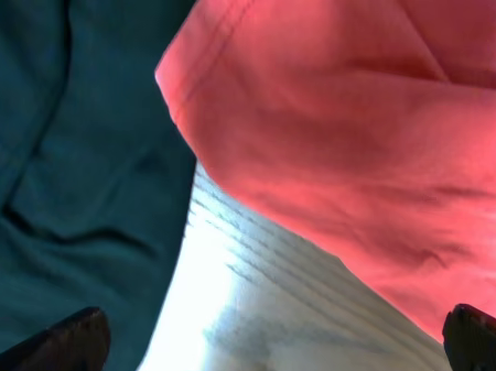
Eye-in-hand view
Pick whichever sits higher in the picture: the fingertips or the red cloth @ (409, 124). The red cloth @ (409, 124) is higher in the picture.
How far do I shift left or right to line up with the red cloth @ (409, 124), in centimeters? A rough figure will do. Approximately 7 centimeters right.
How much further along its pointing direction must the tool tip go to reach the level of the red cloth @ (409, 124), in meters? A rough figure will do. Looks like 0.12 meters.
